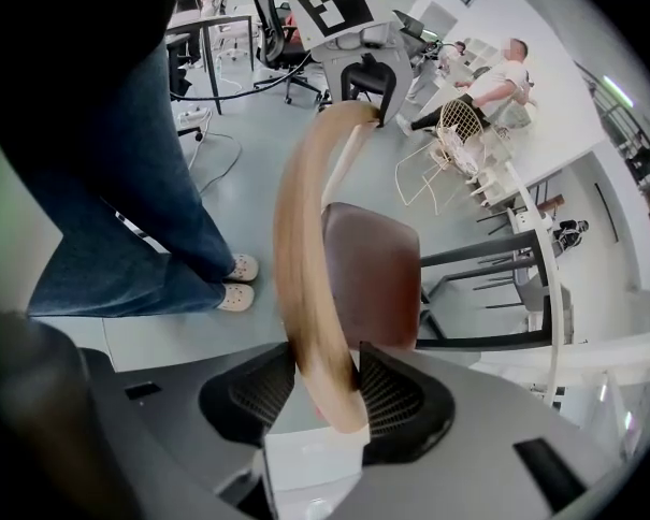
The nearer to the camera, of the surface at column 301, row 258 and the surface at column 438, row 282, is the surface at column 301, row 258.
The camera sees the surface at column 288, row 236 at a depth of 3.3 inches.
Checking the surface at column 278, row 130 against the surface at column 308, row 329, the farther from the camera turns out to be the surface at column 278, row 130.
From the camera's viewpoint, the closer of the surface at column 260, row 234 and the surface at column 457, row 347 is the surface at column 457, row 347.
